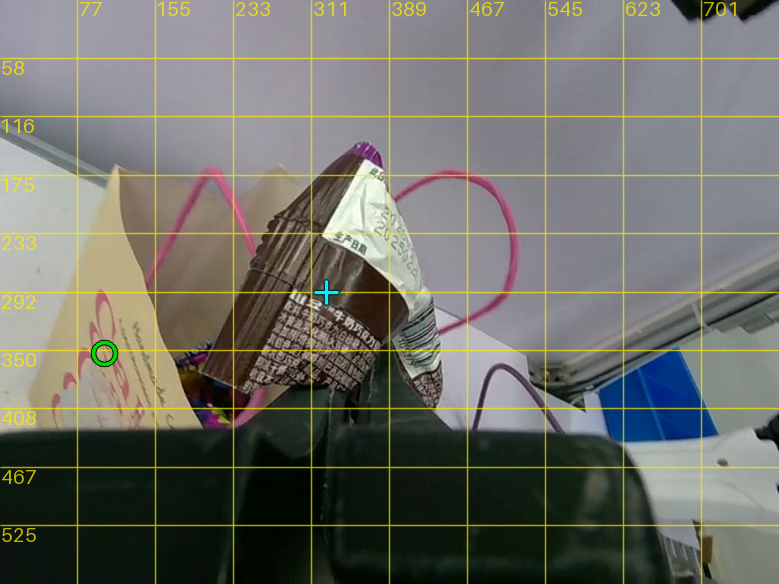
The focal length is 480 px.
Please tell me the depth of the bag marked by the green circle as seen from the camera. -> The bag marked by the green circle appears at a camera distance of 0.242 m.
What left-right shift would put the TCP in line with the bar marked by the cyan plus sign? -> For the fingers to line up with the bar marked by the cyan plus sign, the hand should shift 0.006 m left.
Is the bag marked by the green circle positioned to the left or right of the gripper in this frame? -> Relative to my fingers, the bag marked by the green circle is on my left.
